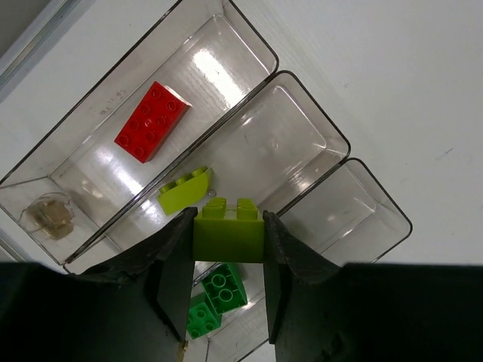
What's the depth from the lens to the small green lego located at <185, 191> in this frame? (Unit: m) Roughly 0.246 m.
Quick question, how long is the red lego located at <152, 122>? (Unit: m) Roughly 0.062 m.
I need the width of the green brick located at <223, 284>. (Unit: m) Roughly 0.035 m.
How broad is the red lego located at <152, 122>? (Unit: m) Roughly 0.034 m.
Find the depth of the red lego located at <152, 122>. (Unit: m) Roughly 0.248 m.
